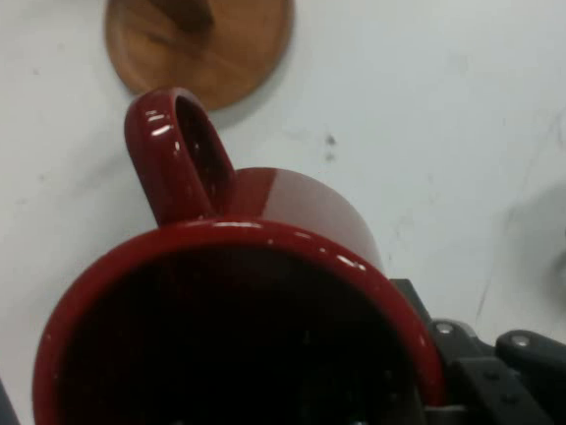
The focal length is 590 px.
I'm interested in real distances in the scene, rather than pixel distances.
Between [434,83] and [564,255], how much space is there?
136 millimetres

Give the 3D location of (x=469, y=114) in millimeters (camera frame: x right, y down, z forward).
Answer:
(122, -64, 388)

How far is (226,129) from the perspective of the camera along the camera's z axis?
44.0cm

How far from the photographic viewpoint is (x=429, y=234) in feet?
1.28

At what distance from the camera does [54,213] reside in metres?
0.48

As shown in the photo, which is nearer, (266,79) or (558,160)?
(558,160)

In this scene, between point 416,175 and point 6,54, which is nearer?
point 416,175

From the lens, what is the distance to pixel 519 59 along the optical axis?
1.252ft

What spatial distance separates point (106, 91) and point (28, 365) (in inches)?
8.80

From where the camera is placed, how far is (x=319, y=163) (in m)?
0.41

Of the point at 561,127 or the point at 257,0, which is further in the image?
the point at 257,0

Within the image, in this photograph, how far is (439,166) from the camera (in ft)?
1.28

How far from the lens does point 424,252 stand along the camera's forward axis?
39.0 centimetres

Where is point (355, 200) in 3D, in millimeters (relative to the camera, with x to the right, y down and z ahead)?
(49, -8, 406)

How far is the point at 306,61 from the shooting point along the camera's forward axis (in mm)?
426

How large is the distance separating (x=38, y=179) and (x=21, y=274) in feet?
0.26

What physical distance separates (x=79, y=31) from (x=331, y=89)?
220 mm
